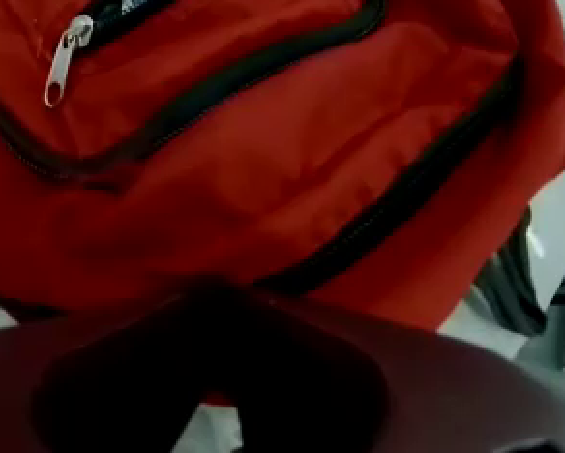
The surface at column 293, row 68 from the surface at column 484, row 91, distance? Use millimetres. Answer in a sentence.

The direct distance between the surface at column 293, row 68 and the surface at column 484, row 91 works out to 79 mm.

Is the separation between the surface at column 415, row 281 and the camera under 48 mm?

no

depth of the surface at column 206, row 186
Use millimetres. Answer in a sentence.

The range from the camera to the surface at column 206, row 186 is 89 mm.

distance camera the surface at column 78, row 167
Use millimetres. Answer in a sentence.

Measured from the camera, the surface at column 78, row 167 is 88 mm away.

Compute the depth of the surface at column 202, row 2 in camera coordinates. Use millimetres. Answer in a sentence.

From the look of it, the surface at column 202, row 2 is 94 mm from the camera.

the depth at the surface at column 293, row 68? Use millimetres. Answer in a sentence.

Looking through the camera, the surface at column 293, row 68 is about 101 mm away.

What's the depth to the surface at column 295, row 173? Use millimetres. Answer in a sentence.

The depth at the surface at column 295, row 173 is 99 mm.

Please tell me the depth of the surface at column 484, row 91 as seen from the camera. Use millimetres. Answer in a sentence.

From the viewpoint of this photo, the surface at column 484, row 91 is 103 mm away.

